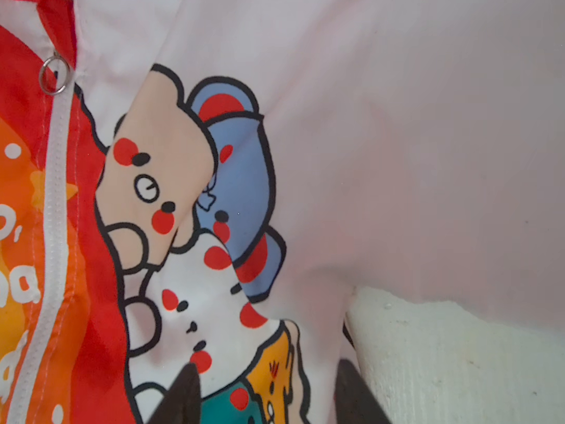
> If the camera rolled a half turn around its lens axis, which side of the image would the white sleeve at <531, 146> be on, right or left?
left
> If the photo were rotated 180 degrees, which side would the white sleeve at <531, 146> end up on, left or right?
left
